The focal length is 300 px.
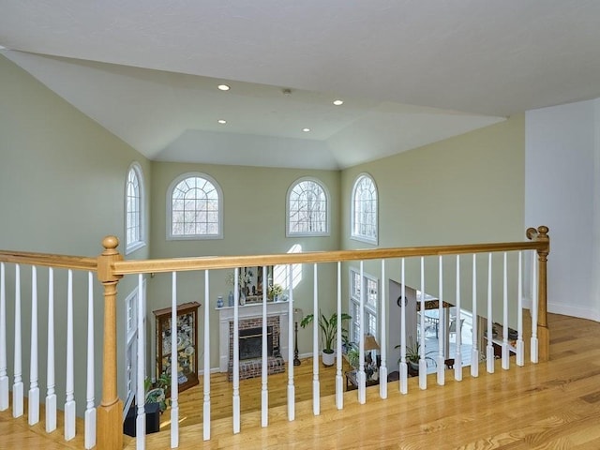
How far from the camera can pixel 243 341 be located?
739cm

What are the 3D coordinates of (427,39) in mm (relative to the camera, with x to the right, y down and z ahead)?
(802, -1170, 1909)

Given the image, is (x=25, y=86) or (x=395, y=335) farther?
(x=395, y=335)

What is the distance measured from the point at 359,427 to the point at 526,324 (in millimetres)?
2572

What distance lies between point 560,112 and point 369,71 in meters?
2.40

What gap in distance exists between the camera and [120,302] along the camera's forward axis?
4480 millimetres

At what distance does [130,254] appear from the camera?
5113 mm

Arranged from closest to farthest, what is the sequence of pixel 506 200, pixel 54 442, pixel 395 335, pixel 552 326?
pixel 54 442
pixel 552 326
pixel 506 200
pixel 395 335

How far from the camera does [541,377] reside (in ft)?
7.00

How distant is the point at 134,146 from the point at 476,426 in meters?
5.72

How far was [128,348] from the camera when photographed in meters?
5.19

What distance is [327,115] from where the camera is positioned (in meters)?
5.09

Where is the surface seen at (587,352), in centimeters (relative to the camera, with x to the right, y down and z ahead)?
(239, 106, 252)

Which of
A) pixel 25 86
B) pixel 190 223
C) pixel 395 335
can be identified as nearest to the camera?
pixel 25 86

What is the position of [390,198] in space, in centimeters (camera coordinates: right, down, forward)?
(179, -53, 597)

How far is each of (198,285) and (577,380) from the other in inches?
260

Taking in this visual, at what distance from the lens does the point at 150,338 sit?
255 inches

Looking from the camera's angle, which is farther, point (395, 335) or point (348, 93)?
point (395, 335)

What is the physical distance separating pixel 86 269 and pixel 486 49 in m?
2.70

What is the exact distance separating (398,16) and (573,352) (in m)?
2.92

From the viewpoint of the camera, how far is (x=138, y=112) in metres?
4.04

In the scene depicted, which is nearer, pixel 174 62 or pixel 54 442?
pixel 54 442

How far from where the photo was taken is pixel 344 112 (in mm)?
4945
